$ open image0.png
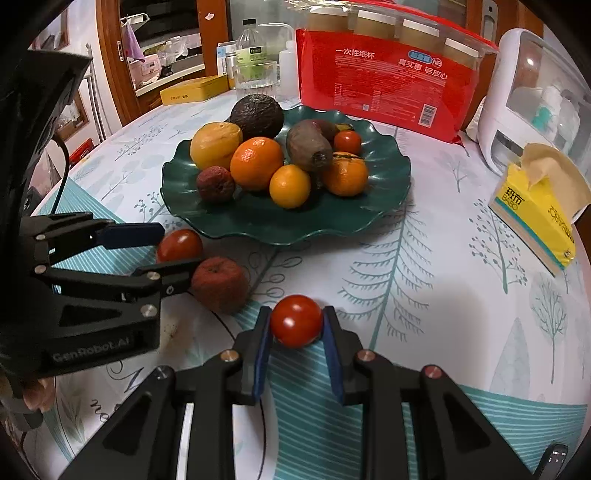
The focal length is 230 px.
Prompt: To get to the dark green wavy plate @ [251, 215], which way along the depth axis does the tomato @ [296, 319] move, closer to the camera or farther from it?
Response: Farther.

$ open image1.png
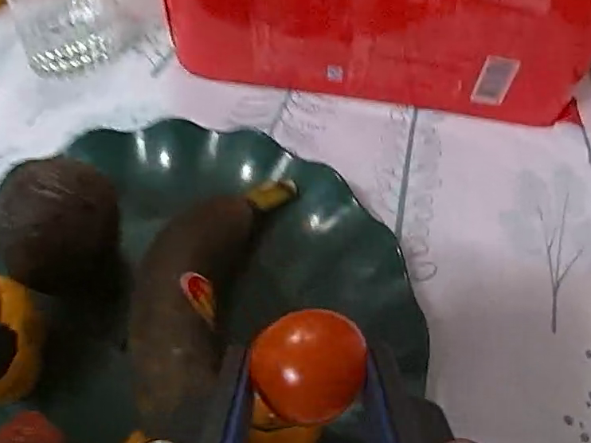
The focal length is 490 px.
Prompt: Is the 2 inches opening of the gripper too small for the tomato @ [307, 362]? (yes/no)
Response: No.

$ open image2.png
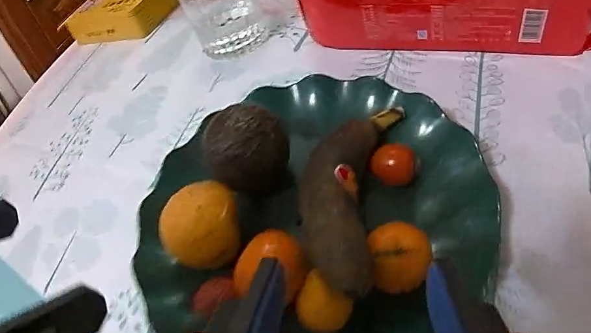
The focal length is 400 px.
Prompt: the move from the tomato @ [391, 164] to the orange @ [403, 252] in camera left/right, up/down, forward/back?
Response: Right by 0.1 inches, down by 1.8 inches, back by 1.9 inches.

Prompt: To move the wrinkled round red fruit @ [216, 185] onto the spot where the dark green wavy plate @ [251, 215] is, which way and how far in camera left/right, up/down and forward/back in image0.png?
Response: Right by 1.1 inches, down by 0.9 inches, forward by 0.2 inches.

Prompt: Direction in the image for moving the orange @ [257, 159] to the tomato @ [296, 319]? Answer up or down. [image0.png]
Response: Down.

